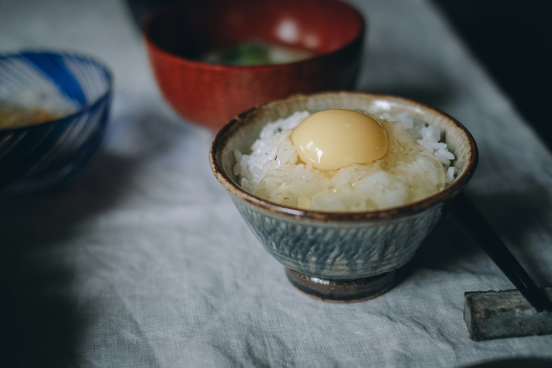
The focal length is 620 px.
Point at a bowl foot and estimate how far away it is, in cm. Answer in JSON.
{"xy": [340, 287], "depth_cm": 30.3}
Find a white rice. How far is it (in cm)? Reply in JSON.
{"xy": [353, 181], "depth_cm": 27.8}
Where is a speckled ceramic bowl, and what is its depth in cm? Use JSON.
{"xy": [340, 231], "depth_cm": 25.9}
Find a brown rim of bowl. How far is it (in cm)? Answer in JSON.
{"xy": [339, 214], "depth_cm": 25.3}
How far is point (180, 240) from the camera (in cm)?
35.9
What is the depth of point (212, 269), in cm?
33.7
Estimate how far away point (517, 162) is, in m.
0.41
